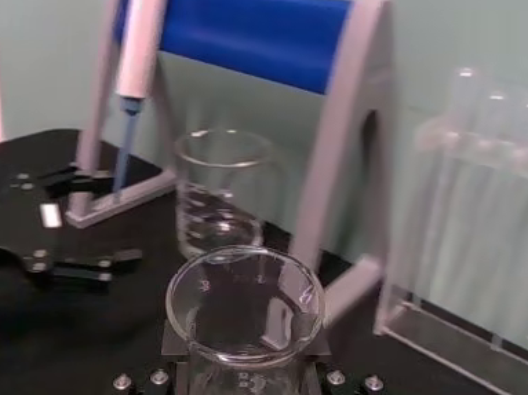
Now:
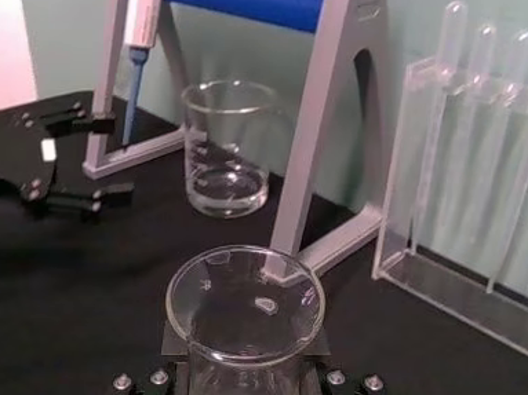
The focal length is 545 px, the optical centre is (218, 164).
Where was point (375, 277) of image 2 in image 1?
[378, 332]
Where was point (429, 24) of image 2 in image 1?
[429, 82]
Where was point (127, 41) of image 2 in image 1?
[121, 92]
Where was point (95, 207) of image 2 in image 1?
[104, 277]
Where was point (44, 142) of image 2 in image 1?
[44, 206]
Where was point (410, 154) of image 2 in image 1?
[415, 213]
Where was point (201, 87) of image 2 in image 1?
[193, 136]
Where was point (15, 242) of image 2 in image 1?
[3, 304]
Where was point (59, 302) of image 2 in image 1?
[57, 372]
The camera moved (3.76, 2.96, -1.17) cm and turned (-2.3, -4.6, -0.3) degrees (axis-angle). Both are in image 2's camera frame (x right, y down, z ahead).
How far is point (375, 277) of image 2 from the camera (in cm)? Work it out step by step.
Match in image 1: (378, 332)
Lens distortion: small
Corrected for the turn = (378, 332) rotated by (2.3, 4.6, 0.3) degrees = (424, 313)
Disparity in x = 424 − 375 = 49 px
Pixels from centre = 424 − 218 = 206 px
Depth = (focal length × move right − pixels from centre × move ahead) / disparity = (545 × 3.76 − 206 × (-1.17)) / 49 = (2049.2 − (-241.02)) / 49 = 2290.22 / 49 = 46.7 cm
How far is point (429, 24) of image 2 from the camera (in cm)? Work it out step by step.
Match in image 1: (429, 82)
Lens distortion: small
Corrected for the turn = (429, 82) rotated by (2.3, 4.6, 0.3) degrees = (483, 57)
Disparity in x = 483 − 429 = 54 px
Pixels from centre = 483 − 218 = 265 px
Depth = (focal length × move right − pixels from centre × move ahead) / disparity = (545 × 3.76 − 265 × (-1.17)) / 54 = (2049.2 − (-310.05)) / 54 = 2359.25 / 54 = 43.7 cm
